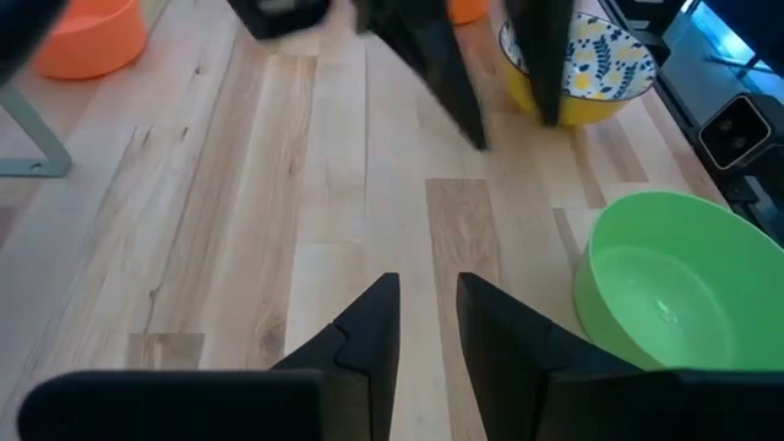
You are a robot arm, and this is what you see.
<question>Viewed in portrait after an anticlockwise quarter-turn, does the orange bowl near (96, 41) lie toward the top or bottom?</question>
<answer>bottom</answer>
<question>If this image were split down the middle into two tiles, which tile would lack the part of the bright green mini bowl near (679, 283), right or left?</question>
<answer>left</answer>
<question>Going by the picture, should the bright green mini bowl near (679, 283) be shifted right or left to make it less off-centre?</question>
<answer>left</answer>
